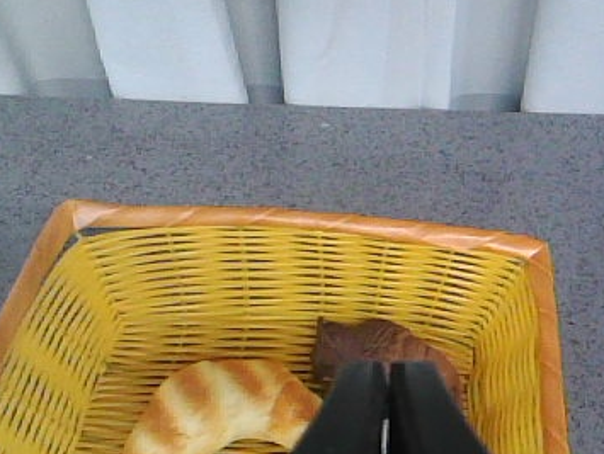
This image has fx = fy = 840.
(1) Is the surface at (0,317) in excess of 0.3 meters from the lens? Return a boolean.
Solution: True
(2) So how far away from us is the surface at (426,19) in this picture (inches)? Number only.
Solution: 22.5
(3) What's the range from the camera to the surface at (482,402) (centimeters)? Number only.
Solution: 46.6
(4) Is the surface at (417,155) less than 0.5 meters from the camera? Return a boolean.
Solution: False
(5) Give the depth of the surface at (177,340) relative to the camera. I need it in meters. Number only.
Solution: 0.504
